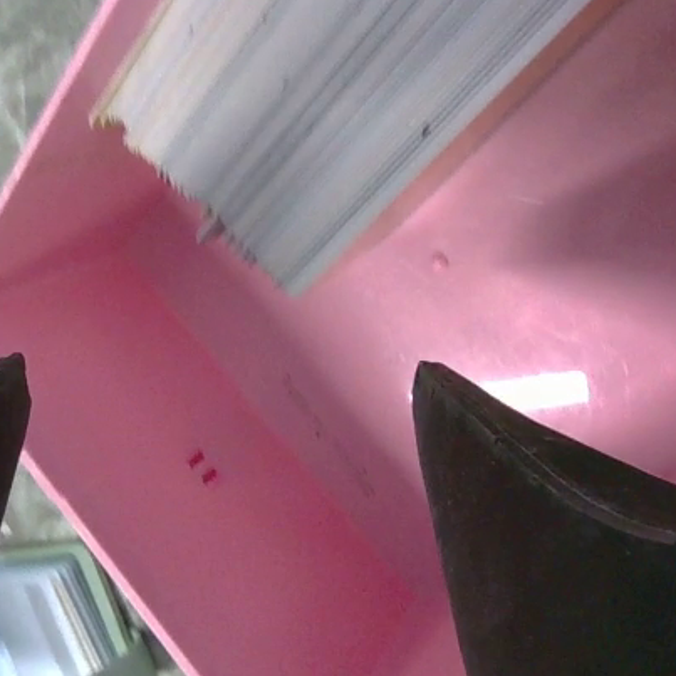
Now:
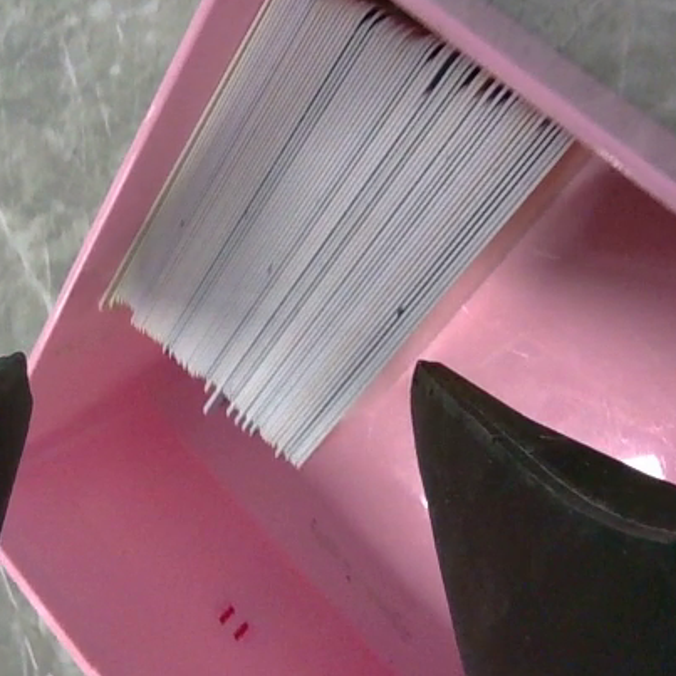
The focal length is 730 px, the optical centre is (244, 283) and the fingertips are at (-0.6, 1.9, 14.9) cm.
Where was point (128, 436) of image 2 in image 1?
[106, 281]
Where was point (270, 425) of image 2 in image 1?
[270, 252]
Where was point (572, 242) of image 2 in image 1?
[626, 70]
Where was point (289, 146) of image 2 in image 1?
out of view
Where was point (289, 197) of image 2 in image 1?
out of view
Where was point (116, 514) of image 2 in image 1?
[90, 355]
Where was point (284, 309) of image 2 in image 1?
[300, 123]
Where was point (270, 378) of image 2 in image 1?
[276, 200]
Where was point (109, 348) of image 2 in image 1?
[93, 177]
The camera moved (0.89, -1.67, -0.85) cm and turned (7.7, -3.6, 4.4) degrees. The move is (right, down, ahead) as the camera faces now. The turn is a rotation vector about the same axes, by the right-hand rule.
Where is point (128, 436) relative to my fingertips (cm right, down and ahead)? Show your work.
Match in image 1: (106, 281)
Lens distortion: small
Without the rotation = (106, 281) rotated by (-7.7, 3.6, -4.4) degrees = (156, 388)
Disparity in y = 388 - 436 = -48 px
Pixels from centre = 388 - 283 = 105 px
Depth = (focal length × move down - pixels from centre × move ahead) / disparity = (730 × (-1.67) - 105 × (-0.85)) / (-48) = (-1219.1 - (-89.25)) / (-48) = -1129.85 / (-48) = 23.5 cm
Right of the camera = (x - centre x) × depth / focal length = (128 - 244) × 23.5 / 730 = -3.7 cm
Down from the camera = (y - centre y) × depth / focal length = (436 - 283) × 23.5 / 730 = 4.9 cm
Offset = (right, down, depth) - fingertips = (-3.7, 4.9, 23.5) - (-0.6, 1.9, 14.9) = (-3.1, 3.0, 8.6) cm
Between the fingers? no
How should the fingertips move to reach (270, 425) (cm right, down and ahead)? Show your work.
Match in image 1: (270, 252)
Lens distortion: small
Without the rotation = (270, 252) rotated by (-7.7, 3.6, -4.4) degrees = (318, 347)
Disparity in y = 347 - 425 = -78 px
Pixels from centre = 347 - 283 = 64 px
Depth = (focal length × move down - pixels from centre × move ahead) / disparity = (730 × (-1.67) - 64 × (-0.85)) / (-78) = (-1219.1 - (-54.4)) / (-78) = -1164.7 / (-78) = 14.9 cm
Right of the camera = (x - centre x) × depth / focal length = (270 - 244) × 14.9 / 730 = 0.5 cm
Down from the camera = (y - centre y) × depth / focal length = (425 - 283) × 14.9 / 730 = 2.9 cm
Offset = (right, down, depth) - fingertips = (0.5, 2.9, 14.9) - (-0.6, 1.9, 14.9) = (1.1, 1.0, 0.0) cm
Between the fingers? yes
